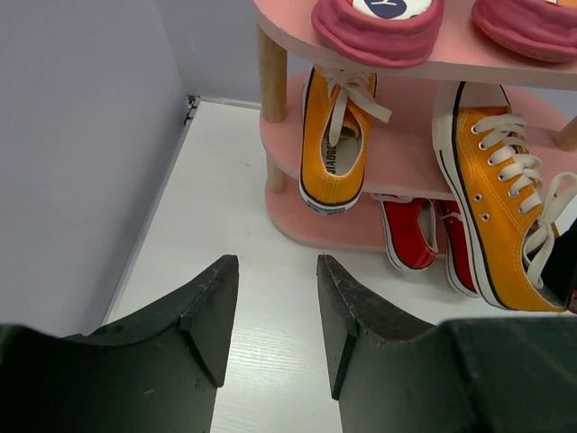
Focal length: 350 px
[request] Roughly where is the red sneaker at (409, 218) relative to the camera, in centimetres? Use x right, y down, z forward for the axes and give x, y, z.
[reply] (17.1, -0.4, 50.8)
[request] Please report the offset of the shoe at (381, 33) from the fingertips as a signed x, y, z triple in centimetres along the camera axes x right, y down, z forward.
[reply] (5.9, -12.7, 5.7)
